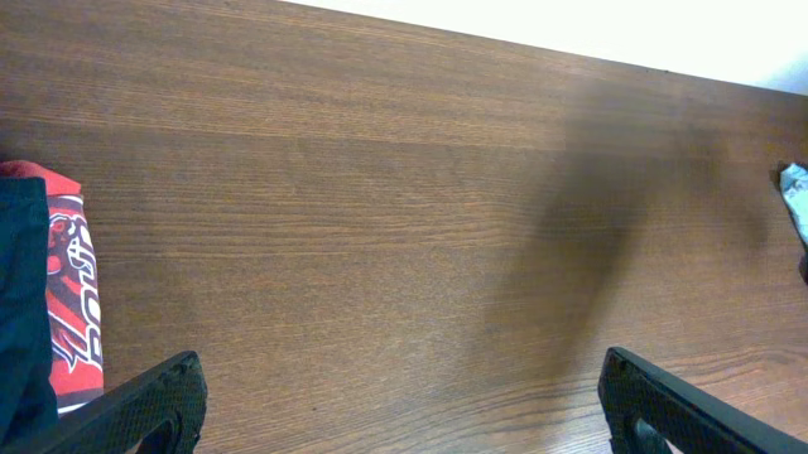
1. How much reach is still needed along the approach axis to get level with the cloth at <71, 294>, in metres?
About 0.123 m
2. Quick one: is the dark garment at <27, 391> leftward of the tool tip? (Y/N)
Y
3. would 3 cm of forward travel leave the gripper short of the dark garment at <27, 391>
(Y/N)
Y
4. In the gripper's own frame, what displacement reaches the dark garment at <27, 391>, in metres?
Left 0.175 m, down 0.079 m, forward 0.064 m
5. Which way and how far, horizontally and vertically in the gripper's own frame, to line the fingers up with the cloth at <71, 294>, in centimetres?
Left 19.3 cm, down 6.6 cm
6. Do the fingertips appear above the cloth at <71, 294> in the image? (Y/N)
N
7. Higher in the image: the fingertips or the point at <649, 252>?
The point at <649, 252>
